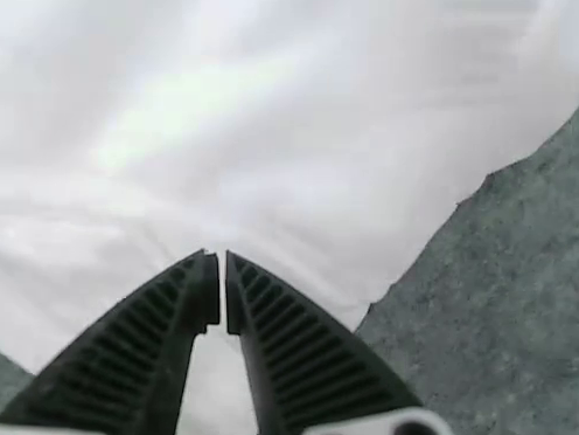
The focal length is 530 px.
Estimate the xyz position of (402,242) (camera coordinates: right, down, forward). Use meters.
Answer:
(0.038, 0.009, 0.185)

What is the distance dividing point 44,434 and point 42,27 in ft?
0.361

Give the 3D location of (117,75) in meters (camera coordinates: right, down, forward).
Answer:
(-0.049, -0.041, 0.148)

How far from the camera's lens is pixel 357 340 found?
0.099 m

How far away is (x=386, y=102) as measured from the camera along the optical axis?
0.174 metres

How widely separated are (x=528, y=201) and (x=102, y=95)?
15.6 cm

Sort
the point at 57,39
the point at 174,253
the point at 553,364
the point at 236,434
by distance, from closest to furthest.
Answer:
the point at 57,39, the point at 174,253, the point at 236,434, the point at 553,364

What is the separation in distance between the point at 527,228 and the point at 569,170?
2.7 cm

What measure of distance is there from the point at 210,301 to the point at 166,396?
3.2cm

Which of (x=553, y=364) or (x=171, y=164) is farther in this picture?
(x=553, y=364)

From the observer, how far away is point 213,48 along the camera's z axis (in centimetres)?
15.5

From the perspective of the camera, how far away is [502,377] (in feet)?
0.723

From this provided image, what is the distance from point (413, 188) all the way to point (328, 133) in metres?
0.035

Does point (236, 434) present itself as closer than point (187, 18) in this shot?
No

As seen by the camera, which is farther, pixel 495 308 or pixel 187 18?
pixel 495 308

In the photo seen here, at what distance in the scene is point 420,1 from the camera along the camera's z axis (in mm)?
170

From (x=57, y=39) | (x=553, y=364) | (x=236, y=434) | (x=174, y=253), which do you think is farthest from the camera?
(x=553, y=364)

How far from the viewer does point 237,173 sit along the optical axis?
0.164 meters

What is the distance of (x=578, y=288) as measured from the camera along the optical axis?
8.77 inches

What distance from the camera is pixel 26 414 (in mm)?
79

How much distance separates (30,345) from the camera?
6.23 inches

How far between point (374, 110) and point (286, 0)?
0.044m

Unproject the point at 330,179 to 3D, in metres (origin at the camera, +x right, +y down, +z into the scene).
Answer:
(0.013, -0.012, 0.172)
